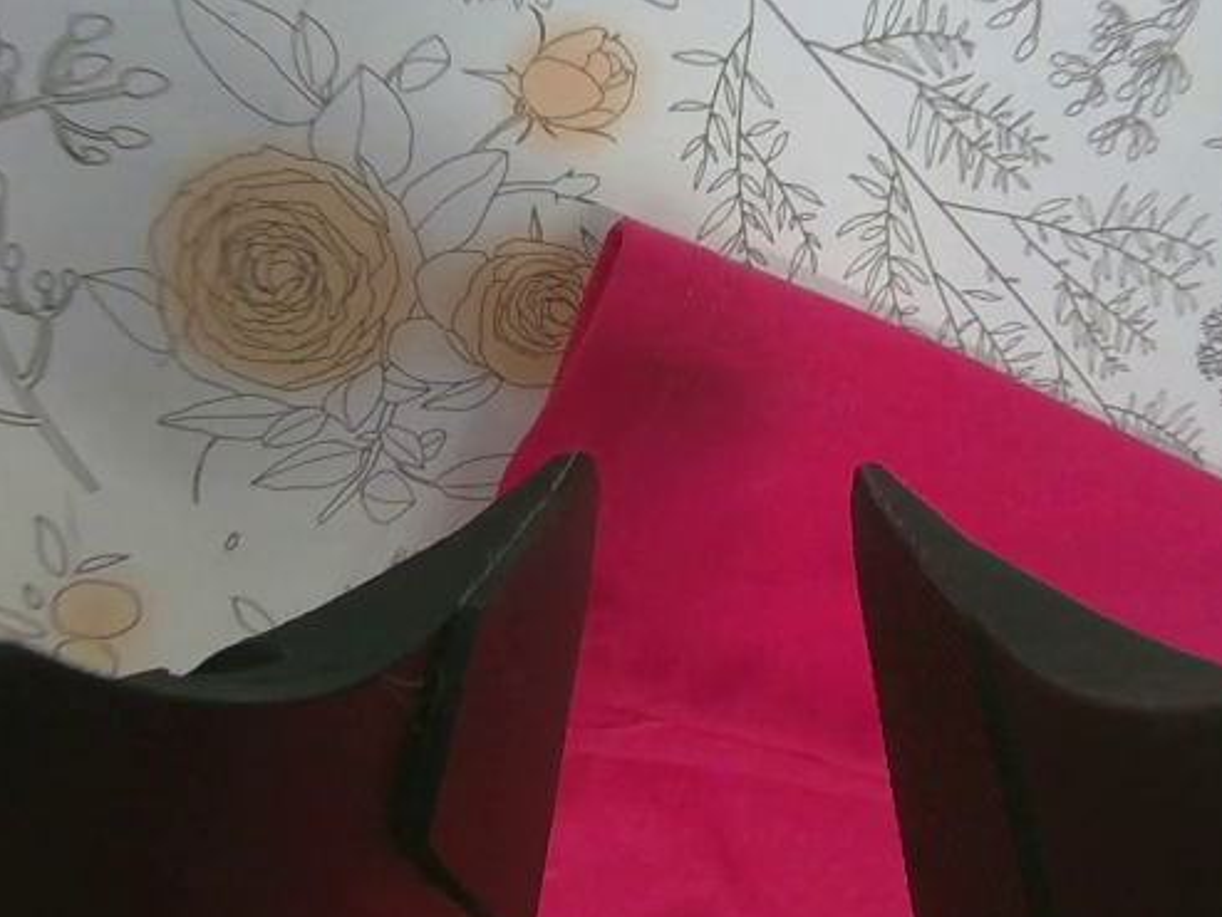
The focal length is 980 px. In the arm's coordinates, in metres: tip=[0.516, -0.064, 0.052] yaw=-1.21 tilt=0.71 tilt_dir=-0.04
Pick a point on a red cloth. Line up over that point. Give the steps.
Red cloth: pixel (725, 816)
Spot straight below the gripper: (665, 424)
Error right in the image ≈ 0.013 m
Error up in the image ≈ -0.088 m
Image right, in the arm's axes = (cos(yaw), sin(yaw)) = (cos(-1.21), sin(-1.21)) = (0.353, -0.936)
Image up, in the arm's axes = (-sin(yaw), cos(yaw)) = (0.936, 0.353)
Move = error right × image right + error up × image up = 0.013 × (0.353, -0.936) + (-0.088) × (0.936, 0.353) = (-0.078, -0.043) m
Goal = tip + move = (0.516, -0.064) + (-0.078, -0.043) = (0.438, -0.107) m
Length of the move = √((-0.078)² + (-0.043)²) = 0.089 m
Lined up already (within 0.02 m)? 0.089 ≥ 0.02, so no
